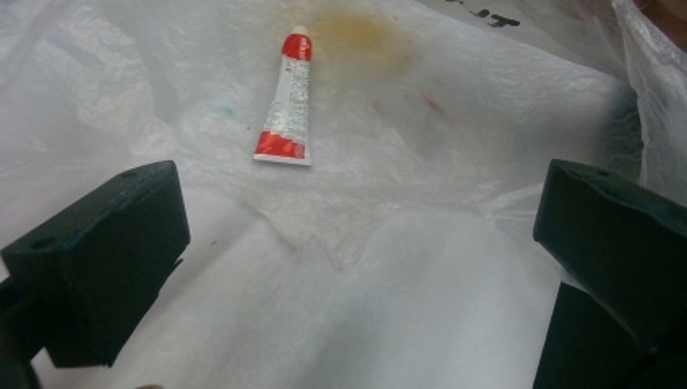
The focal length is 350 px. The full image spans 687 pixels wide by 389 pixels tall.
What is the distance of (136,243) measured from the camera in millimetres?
67

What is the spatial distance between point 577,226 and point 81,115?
0.25 meters

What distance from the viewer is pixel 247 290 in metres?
0.17

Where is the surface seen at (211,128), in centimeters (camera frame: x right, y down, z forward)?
(-8.3, -4.1, 21.9)

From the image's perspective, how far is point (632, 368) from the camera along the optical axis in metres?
0.06

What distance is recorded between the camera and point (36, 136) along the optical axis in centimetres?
19.7

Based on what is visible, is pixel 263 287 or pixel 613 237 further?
pixel 263 287

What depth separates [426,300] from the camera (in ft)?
0.57

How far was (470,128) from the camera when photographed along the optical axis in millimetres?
256

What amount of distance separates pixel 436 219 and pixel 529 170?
8.5 centimetres

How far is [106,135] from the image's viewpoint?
20.4cm

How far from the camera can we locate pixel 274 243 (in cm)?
18.1

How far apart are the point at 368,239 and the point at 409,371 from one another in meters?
0.07

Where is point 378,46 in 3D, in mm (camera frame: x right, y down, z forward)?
(30, -128, 302)

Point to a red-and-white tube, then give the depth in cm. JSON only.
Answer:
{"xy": [287, 101], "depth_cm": 22.9}

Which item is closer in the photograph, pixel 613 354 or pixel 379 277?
pixel 613 354

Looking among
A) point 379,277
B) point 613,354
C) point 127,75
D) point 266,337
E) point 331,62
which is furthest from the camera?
point 331,62

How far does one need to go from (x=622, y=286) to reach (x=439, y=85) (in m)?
0.24
